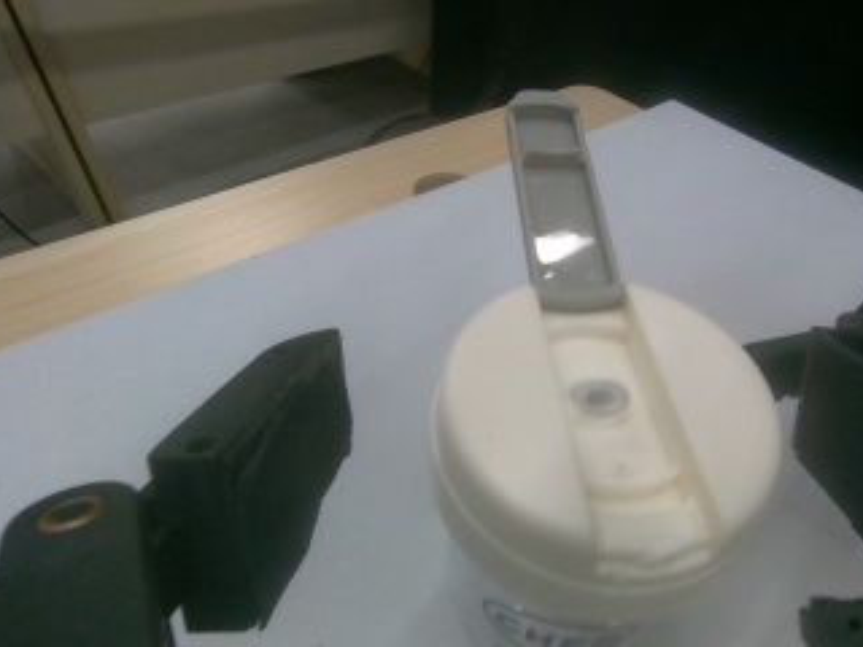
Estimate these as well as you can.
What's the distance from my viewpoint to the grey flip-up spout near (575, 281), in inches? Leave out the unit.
6.3
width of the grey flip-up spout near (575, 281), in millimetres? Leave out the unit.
23
